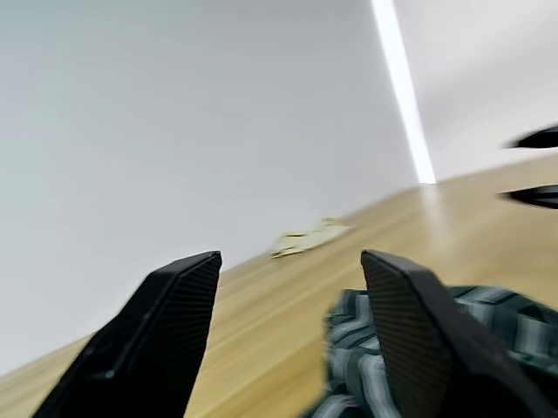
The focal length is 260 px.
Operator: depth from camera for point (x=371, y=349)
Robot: 217 millimetres
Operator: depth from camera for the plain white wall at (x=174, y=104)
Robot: 661 millimetres
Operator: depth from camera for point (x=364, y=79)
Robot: 904 millimetres
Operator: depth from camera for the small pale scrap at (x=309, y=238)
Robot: 761 millimetres
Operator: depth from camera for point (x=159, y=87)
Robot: 645 millimetres
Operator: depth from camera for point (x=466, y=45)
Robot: 817 millimetres
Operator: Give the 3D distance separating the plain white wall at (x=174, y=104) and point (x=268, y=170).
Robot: 289 millimetres
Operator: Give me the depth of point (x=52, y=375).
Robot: 444 millimetres
